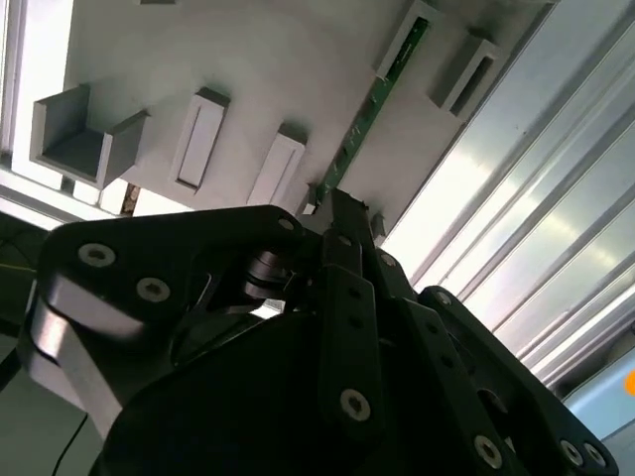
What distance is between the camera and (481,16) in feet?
0.626

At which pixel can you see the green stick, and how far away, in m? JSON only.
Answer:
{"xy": [372, 109], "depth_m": 0.202}

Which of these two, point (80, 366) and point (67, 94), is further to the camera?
point (67, 94)

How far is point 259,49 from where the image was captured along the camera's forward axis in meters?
0.201

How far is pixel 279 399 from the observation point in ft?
0.222

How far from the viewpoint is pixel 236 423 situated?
2.39 inches

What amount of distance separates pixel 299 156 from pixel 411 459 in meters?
0.174

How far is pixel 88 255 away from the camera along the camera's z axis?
0.073 metres

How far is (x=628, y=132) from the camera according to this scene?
0.729 ft

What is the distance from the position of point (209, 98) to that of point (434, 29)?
119mm

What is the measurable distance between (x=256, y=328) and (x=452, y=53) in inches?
7.16

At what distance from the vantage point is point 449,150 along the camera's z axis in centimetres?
23.1

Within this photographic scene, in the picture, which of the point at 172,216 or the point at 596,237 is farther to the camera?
the point at 596,237

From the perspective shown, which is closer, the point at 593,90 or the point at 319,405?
the point at 319,405

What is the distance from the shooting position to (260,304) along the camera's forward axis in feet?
0.366

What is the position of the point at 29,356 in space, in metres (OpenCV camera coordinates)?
(-0.059, 0.025, 0.080)

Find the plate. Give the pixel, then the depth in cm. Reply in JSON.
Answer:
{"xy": [258, 60], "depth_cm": 20.4}

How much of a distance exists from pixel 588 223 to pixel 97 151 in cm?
30.4

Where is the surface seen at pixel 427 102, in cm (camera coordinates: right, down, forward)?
(6.0, -7.2, 21.3)
